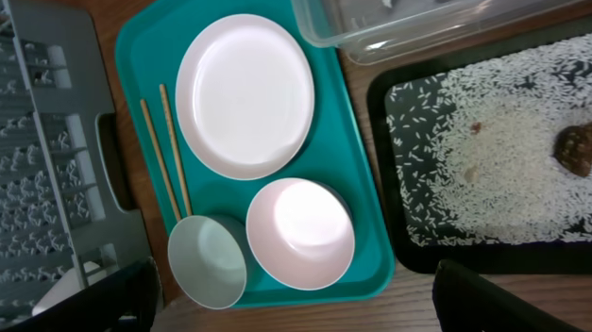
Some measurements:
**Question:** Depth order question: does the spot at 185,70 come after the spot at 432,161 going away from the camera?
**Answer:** yes

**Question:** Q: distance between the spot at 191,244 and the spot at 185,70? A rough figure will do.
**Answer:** roughly 230 mm

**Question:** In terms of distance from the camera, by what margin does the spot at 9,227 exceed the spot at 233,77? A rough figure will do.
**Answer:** roughly 229 mm

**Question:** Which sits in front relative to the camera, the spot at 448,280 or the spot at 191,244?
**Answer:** the spot at 448,280

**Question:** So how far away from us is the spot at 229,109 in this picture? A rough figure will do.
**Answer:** roughly 375 mm

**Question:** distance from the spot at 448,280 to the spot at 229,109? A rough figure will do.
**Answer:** roughly 330 mm

